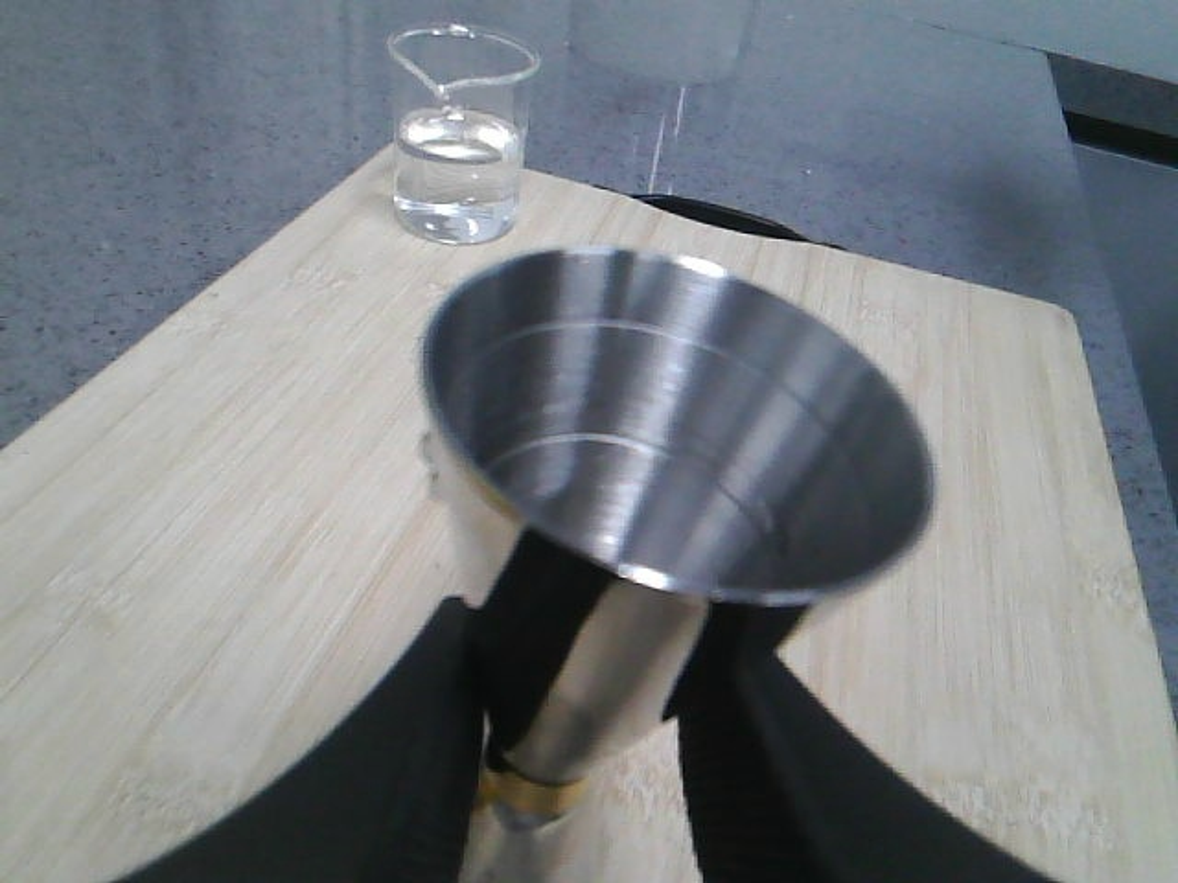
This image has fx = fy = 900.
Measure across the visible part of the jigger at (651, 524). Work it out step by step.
Real size ≈ 4.3 cm
Edges: (459, 552), (931, 485)
Size in the image = √((931 - 459)² + (552 - 485)²) = 477 px
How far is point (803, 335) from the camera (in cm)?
9.8
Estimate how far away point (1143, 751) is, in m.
0.200
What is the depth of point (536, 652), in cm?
8.4
